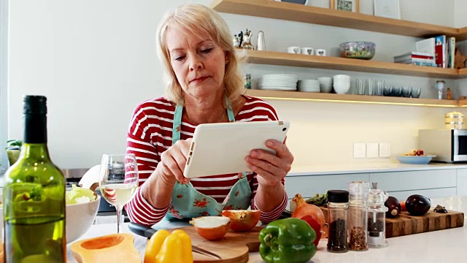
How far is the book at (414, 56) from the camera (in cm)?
384.0
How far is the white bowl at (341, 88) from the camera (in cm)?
342.8
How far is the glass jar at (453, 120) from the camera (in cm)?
404.7
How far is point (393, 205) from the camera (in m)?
1.264
